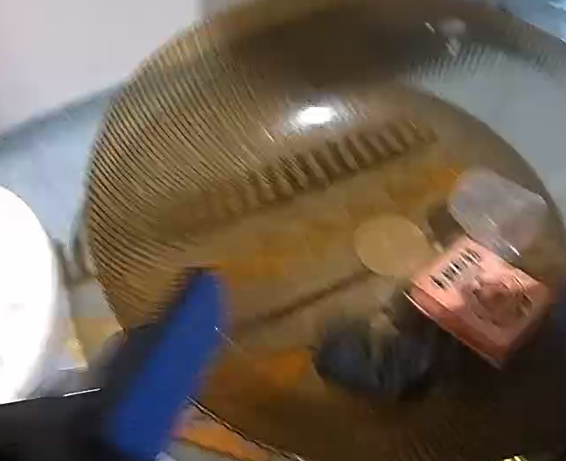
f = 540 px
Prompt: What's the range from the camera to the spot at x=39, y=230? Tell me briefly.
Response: In this image, the depth of the spot at x=39, y=230 is roughly 26.2 centimetres.

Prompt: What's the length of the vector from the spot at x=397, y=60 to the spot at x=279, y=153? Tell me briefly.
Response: The straight-line distance between the spot at x=397, y=60 and the spot at x=279, y=153 is 9.4 centimetres.

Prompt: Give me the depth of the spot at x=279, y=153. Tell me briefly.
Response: The spot at x=279, y=153 appears at a camera distance of 30.7 centimetres.

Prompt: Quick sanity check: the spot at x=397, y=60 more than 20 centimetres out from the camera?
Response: yes

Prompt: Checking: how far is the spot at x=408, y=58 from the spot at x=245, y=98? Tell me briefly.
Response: Measured in 3D, the distance from the spot at x=408, y=58 to the spot at x=245, y=98 is 10.4 centimetres.

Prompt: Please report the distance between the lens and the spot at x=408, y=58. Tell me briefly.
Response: The spot at x=408, y=58 is at a depth of 31.2 centimetres.

